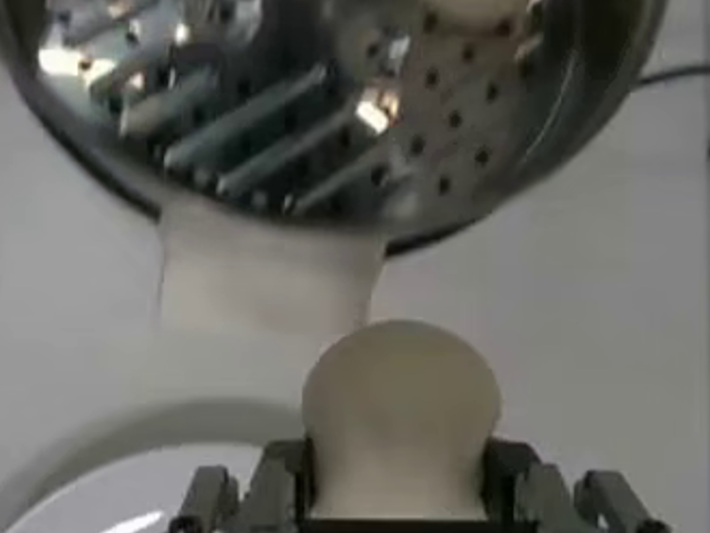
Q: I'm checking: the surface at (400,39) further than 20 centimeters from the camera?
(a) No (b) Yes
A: (b)
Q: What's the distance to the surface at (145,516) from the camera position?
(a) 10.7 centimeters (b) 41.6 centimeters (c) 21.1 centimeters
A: (b)
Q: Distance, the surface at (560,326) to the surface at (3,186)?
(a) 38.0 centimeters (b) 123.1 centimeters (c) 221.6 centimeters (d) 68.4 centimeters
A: (a)
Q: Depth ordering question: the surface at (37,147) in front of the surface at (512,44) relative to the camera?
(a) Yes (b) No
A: (b)
